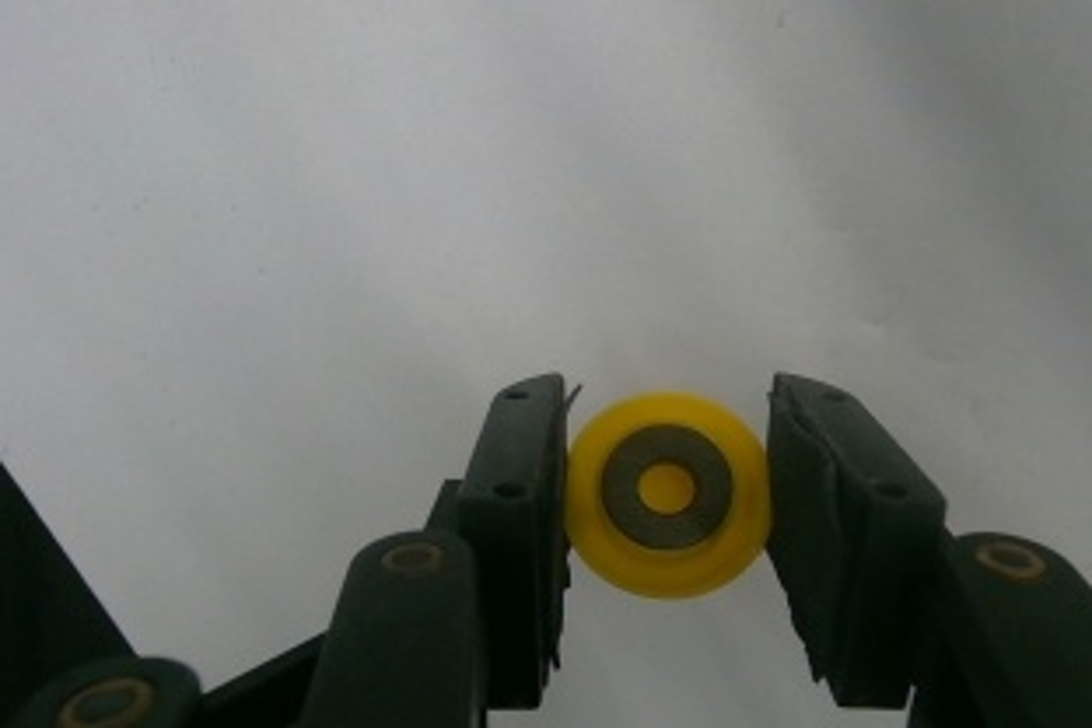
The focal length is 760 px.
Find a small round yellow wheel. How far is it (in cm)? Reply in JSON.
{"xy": [666, 516], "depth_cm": 8.8}
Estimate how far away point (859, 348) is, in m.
0.15
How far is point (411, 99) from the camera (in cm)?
14.9
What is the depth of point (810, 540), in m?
0.08
